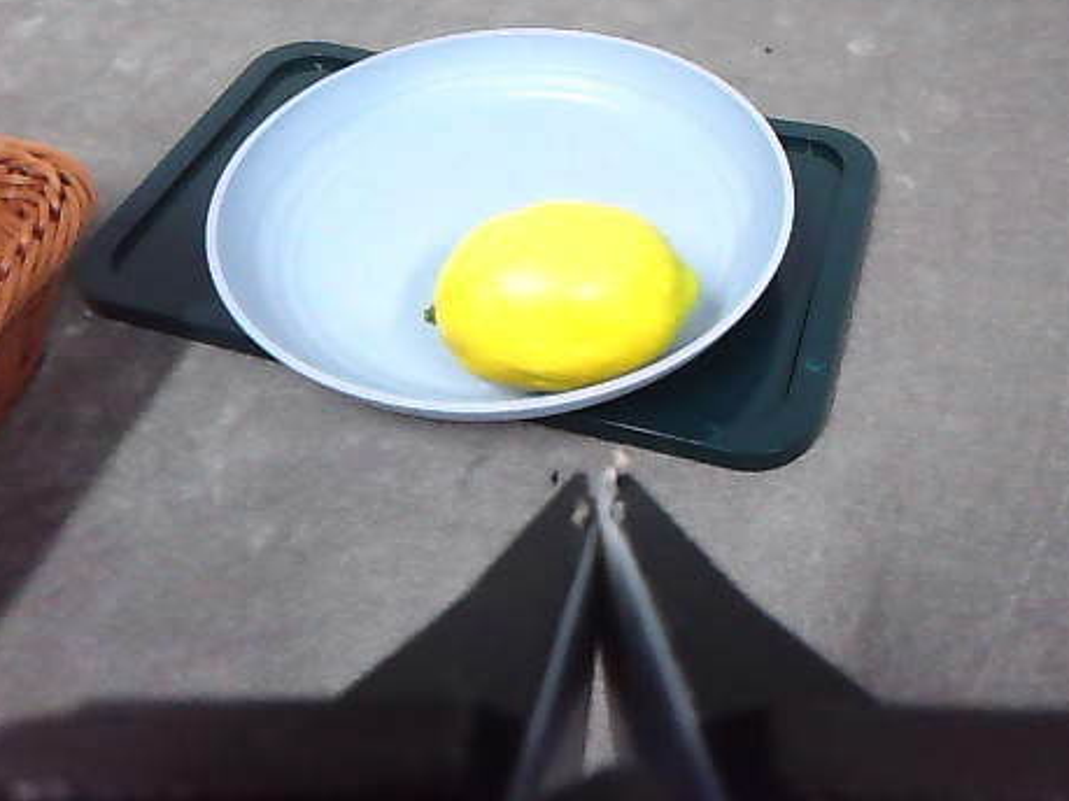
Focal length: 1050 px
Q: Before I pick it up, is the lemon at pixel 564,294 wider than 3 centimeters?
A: yes
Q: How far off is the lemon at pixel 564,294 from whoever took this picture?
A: approx. 292 millimeters
